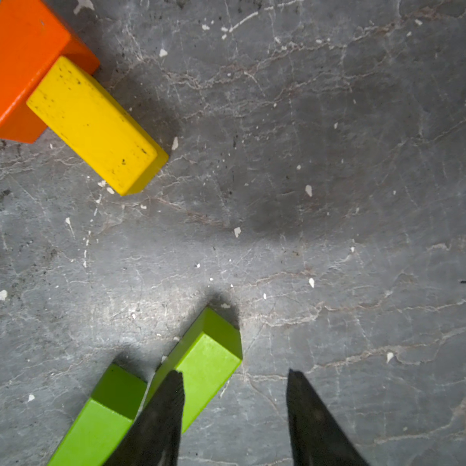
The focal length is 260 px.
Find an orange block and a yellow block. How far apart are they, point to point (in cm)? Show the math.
Orange block: at (23, 37), depth ≈ 11.5 cm
Yellow block: at (69, 101), depth ≈ 12.2 cm
Difference across the image ≈ 2.8 cm
Depth difference = 12.2 - 11.5 = 0.7 cm
Straight-line distance = √(difference across the image² + depth difference²) = √(2.8² + 0.7²) = 2.9 cm
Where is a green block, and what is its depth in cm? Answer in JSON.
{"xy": [207, 355], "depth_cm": 14.8}
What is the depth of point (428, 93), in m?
0.15
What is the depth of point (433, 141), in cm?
16.0
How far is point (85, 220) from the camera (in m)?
0.16
